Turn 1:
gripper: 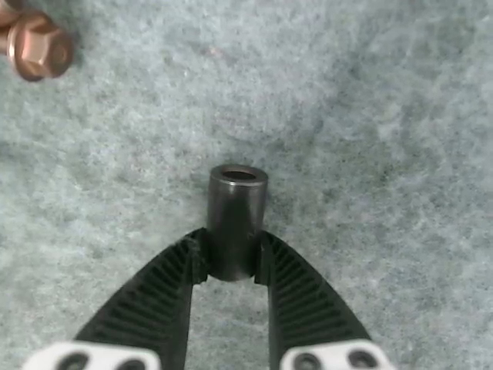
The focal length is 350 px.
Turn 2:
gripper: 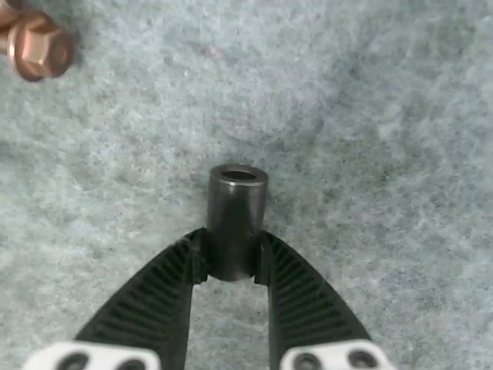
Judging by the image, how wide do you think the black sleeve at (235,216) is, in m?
0.018 meters

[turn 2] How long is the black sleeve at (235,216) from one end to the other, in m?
0.039 meters

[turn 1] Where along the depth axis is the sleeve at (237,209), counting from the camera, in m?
0.107 meters

